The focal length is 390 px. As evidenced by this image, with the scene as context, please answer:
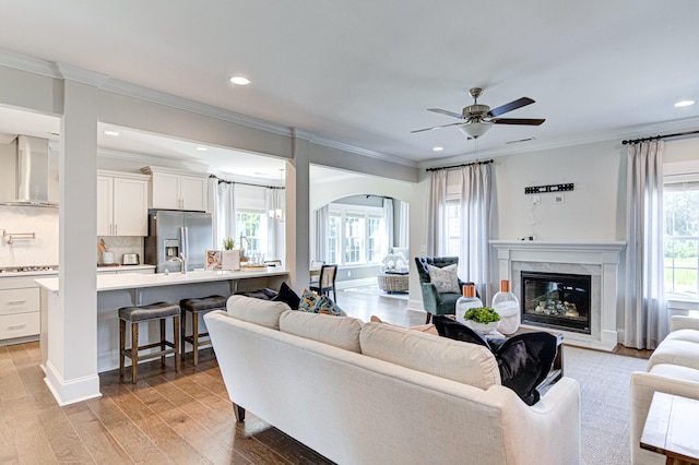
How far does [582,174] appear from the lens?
5309mm

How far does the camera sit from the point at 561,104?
13.0 feet

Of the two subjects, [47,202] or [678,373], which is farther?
[47,202]

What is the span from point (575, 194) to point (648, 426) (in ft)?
15.5

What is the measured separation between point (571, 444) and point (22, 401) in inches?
156

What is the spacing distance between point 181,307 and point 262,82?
252 cm

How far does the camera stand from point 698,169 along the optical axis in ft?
14.6

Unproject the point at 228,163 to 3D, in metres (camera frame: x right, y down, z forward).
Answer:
(-2.18, -1.25, 6.99)

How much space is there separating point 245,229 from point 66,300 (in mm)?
5417

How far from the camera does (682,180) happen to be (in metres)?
4.54

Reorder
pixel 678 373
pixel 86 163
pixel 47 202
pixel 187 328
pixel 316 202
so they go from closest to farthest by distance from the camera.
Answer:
pixel 678 373 < pixel 86 163 < pixel 187 328 < pixel 47 202 < pixel 316 202

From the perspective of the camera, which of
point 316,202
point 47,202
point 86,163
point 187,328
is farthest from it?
point 316,202

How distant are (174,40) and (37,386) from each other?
3.20m

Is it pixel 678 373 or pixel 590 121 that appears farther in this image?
pixel 590 121

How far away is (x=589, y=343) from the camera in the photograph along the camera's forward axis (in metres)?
4.94

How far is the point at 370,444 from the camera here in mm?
1788

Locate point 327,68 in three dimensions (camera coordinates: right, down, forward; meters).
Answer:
(-0.18, -1.33, 3.13)

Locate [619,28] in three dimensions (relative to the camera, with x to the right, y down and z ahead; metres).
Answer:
(1.75, -1.31, 2.50)

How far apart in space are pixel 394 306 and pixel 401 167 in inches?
106

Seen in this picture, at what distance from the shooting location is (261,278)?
5.09 metres

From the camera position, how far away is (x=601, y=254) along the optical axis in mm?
4973

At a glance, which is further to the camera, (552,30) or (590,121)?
(590,121)

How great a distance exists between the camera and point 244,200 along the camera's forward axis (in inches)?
330
